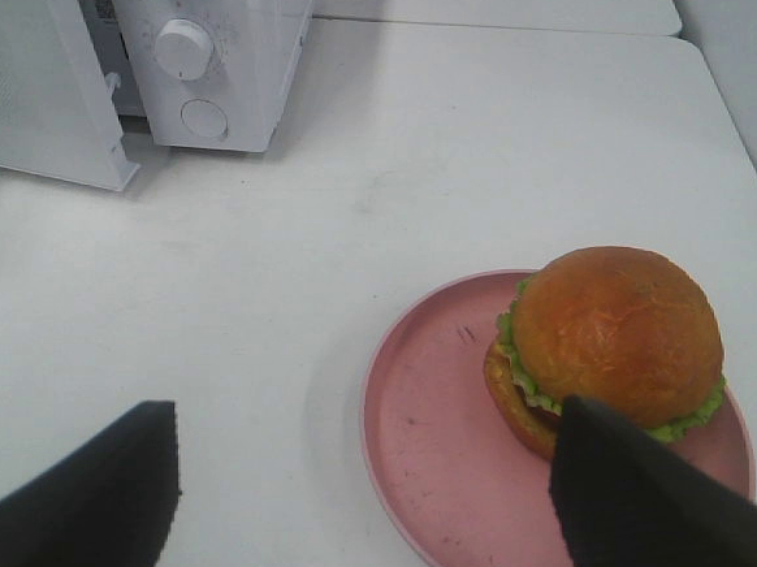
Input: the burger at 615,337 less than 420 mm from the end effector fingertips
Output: yep
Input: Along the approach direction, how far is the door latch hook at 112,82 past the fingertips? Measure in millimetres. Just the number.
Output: 403
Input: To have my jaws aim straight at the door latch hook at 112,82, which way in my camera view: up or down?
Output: up
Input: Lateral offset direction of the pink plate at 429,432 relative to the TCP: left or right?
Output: right
